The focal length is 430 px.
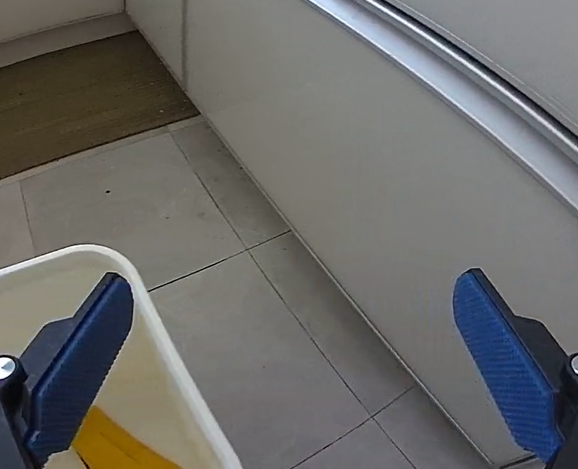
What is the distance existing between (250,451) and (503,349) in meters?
0.452

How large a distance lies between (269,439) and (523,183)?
0.396 m

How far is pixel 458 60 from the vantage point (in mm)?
250

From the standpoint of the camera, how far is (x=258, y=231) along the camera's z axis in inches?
26.06

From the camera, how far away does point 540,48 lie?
20.1 cm

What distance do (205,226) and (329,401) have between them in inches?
12.47

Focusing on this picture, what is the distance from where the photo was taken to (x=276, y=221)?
68.0cm

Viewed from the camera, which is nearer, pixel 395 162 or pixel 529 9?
pixel 529 9

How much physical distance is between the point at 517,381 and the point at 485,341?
0.055ft

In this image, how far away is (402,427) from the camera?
500 mm

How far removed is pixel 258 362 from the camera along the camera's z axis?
1.757ft

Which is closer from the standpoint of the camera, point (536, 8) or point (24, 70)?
point (536, 8)

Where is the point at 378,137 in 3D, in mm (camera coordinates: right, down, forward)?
(75, -81, 354)

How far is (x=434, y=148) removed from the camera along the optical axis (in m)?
0.306

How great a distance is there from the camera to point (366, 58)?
12.80 inches

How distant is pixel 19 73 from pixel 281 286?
2.533 feet

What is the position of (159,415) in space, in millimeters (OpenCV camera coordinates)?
(-129, 188, 402)

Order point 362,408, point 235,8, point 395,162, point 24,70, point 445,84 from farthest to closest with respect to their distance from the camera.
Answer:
point 24,70, point 362,408, point 235,8, point 395,162, point 445,84

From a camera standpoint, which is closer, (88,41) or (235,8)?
(235,8)

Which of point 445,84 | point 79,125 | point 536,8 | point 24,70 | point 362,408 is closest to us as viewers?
point 536,8

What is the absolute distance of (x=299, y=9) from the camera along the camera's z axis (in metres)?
0.368

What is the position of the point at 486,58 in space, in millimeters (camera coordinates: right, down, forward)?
(125, -106, 235)

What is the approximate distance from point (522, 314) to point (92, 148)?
28.00 inches
